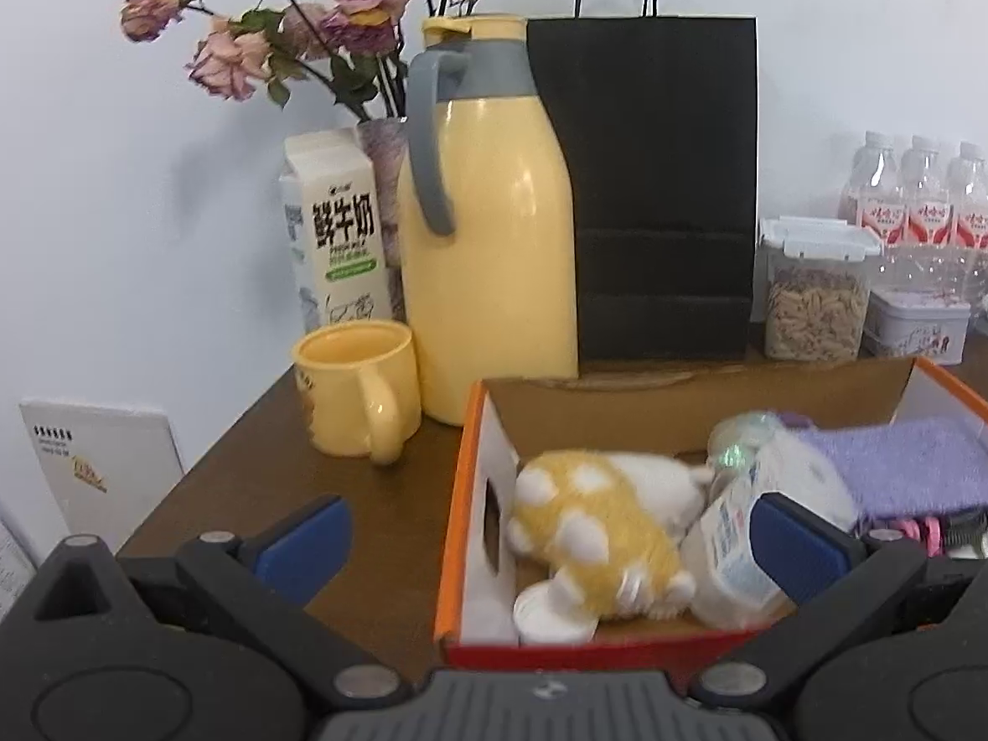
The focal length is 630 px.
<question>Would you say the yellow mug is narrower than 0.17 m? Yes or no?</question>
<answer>Yes.</answer>
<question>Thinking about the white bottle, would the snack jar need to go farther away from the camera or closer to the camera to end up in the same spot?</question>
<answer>closer</answer>
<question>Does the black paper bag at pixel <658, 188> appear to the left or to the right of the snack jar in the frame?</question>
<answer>left</answer>
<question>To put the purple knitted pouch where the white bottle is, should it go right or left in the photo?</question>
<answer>left</answer>
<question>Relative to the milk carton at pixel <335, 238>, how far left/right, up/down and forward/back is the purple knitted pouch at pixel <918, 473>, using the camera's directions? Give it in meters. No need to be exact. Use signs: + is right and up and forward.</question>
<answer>[0.39, -0.16, -0.23]</answer>
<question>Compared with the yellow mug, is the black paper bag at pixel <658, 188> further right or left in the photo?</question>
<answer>right</answer>
